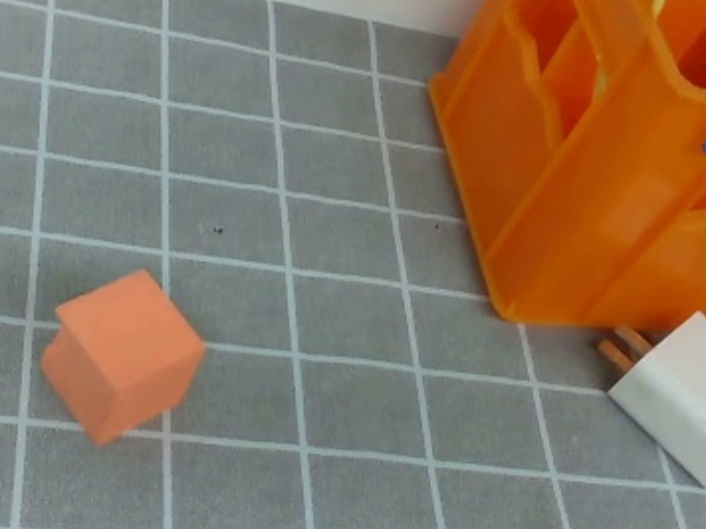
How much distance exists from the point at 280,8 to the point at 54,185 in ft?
0.529

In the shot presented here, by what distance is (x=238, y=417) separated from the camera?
418mm

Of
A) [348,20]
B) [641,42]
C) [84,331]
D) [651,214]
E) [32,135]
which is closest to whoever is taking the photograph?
[84,331]

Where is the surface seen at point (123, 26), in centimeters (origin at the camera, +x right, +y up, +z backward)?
(-9.9, 10.3, -52.2)

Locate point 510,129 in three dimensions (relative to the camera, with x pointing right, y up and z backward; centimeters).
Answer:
(6.1, 5.3, -48.4)

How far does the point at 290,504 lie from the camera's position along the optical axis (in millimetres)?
404

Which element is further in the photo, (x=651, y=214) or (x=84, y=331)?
(x=651, y=214)

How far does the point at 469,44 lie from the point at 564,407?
0.162 meters

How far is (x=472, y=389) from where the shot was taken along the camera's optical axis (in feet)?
1.519

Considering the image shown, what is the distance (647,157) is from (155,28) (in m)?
0.227

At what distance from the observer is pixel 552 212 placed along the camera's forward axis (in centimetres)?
45.3

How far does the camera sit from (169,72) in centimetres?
51.5

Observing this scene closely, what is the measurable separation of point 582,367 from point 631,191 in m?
0.091

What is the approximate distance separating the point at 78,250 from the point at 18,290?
0.030 meters

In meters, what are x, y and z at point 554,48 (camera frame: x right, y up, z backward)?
(0.077, 0.083, -0.483)

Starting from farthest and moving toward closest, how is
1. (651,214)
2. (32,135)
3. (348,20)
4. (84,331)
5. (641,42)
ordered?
(348,20) → (32,135) → (651,214) → (641,42) → (84,331)

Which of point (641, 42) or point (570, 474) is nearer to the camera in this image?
point (641, 42)

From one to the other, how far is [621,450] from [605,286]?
64 millimetres

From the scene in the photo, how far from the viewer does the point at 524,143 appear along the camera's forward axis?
1.553 feet

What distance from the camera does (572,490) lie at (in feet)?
1.475

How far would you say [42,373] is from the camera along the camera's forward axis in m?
0.401

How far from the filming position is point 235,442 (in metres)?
0.411

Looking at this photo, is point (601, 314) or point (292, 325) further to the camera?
point (601, 314)
